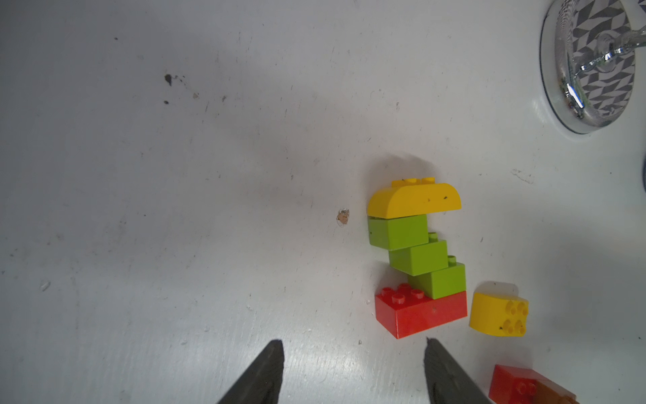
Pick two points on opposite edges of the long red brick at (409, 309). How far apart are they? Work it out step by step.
Real size: about 7.0 cm
Edge pixels: (376, 317), (466, 296)
Size in pixels = sqrt((466 - 376)^2 + (317 - 296)^2) = 92 px
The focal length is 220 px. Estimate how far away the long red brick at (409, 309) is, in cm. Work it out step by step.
Distance from the camera = focal length * real size / size in pixels = 220 * 7.0 / 92 = 16.7 cm
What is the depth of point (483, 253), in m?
0.23
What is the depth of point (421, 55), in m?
0.20
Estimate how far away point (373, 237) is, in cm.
17.5
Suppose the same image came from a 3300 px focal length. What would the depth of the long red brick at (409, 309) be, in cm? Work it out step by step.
Distance from the camera = focal length * real size / size in pixels = 3300 * 7.0 / 92 = 251.1 cm
